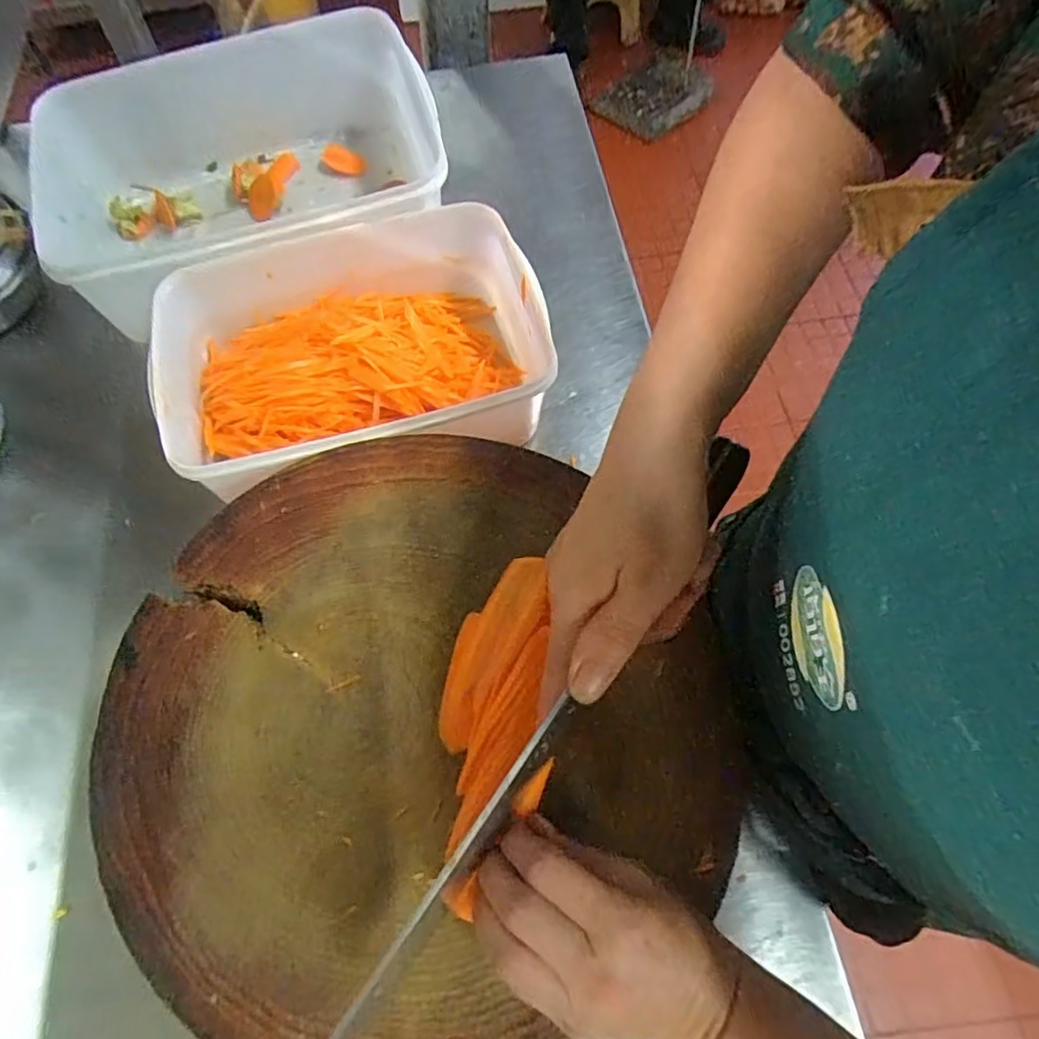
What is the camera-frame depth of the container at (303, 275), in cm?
55.7
